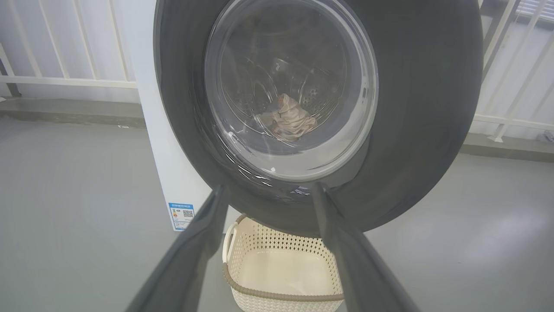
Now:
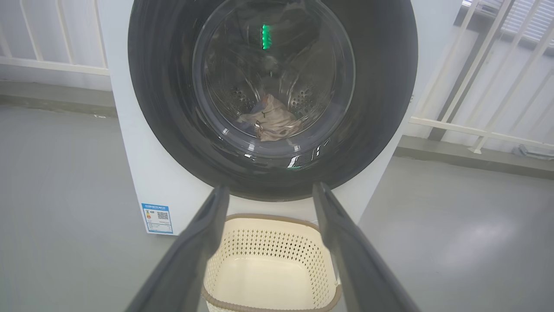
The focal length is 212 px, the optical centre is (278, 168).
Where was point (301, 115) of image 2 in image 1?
[312, 113]
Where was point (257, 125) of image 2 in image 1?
[273, 126]
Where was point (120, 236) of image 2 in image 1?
[150, 235]
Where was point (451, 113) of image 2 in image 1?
hidden
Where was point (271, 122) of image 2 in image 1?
[287, 122]
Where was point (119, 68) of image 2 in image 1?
[145, 80]
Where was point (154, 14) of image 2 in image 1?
[175, 30]
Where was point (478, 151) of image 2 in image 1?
[500, 139]
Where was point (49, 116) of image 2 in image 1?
[78, 129]
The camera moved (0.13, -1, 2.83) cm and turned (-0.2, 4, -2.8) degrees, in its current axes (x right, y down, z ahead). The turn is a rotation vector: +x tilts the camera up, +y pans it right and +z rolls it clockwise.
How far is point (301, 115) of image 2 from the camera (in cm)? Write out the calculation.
Same point in image 1: (312, 113)
Lens distortion: small
Without the rotation = (312, 113) rotated by (0.2, -4, 2.8) degrees = (300, 114)
Parallax in x = 300 - 301 = -1 px, too small to triangulate
Estimated depth: about 48.7 cm
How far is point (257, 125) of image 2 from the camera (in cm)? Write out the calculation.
Same point in image 1: (273, 126)
Lens distortion: small
Without the rotation = (273, 126) rotated by (0.2, -4, 2.8) degrees = (260, 125)
Parallax in x = 260 - 257 = 3 px, too small to triangulate
Estimated depth: about 52.3 cm
